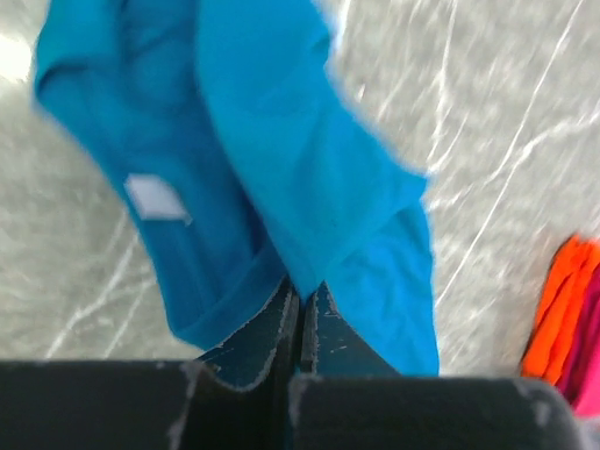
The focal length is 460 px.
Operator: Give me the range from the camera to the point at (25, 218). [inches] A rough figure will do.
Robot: 10 inches or so.
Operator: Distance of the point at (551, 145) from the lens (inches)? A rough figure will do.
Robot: 19 inches, roughly.
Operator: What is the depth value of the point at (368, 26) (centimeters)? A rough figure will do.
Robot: It's about 34 centimeters away.
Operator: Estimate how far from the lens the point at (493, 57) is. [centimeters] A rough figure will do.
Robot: 42 centimeters from the camera.
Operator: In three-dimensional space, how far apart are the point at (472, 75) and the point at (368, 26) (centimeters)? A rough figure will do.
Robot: Somewhere around 13 centimeters.
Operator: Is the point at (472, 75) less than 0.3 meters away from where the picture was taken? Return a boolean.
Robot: False
